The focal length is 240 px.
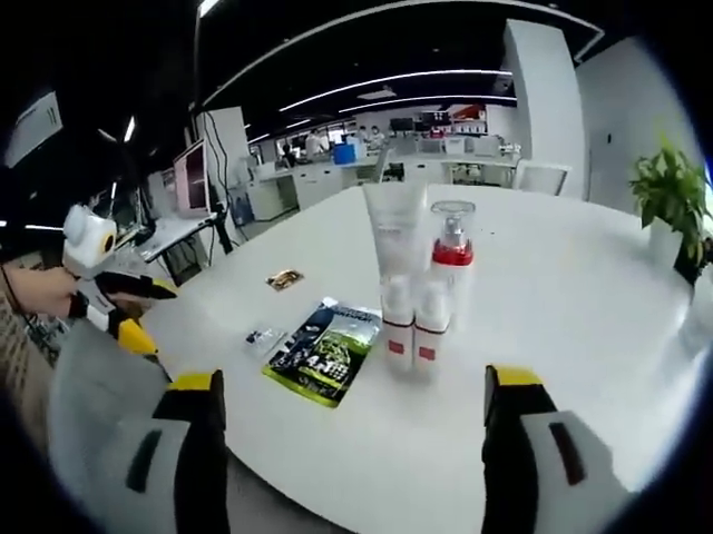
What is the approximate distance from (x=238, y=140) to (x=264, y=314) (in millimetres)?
4889

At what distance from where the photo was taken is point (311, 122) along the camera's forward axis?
4.994 meters

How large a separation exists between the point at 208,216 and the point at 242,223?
3612 mm

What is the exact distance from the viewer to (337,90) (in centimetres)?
408.0

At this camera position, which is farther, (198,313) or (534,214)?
(534,214)

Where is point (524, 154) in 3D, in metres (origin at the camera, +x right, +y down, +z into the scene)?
(1.975, -1.306, 1.943)

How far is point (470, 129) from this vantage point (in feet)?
12.976

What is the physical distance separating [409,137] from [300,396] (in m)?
5.400

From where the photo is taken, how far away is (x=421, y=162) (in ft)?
7.227

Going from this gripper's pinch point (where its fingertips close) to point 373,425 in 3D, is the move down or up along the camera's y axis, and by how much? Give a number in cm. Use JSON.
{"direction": "down", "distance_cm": 9.9}

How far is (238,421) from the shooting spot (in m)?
0.201

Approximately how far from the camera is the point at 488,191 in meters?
0.850

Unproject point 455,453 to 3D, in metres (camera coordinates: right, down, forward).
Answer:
(0.090, 0.166, 0.144)

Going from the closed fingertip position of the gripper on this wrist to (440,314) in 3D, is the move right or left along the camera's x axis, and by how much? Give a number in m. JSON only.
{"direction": "right", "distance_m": 0.057}

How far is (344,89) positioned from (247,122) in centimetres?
247.6

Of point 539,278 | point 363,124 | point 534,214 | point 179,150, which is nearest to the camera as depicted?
point 539,278

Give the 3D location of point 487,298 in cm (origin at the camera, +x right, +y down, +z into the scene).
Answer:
(20.4, 4.9, 31.4)

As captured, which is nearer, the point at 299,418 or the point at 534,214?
the point at 299,418

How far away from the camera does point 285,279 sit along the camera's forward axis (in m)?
0.470

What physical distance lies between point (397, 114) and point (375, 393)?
19.347 feet

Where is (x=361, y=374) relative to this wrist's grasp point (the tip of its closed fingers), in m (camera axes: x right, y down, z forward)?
(-0.002, 0.067, 0.119)

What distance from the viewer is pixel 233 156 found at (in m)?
3.821

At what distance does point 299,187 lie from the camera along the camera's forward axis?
10.049 feet

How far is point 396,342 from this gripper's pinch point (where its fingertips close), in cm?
8.6

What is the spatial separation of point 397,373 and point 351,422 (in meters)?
0.074

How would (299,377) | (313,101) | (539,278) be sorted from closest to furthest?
(299,377) < (539,278) < (313,101)

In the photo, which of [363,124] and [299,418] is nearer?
[299,418]
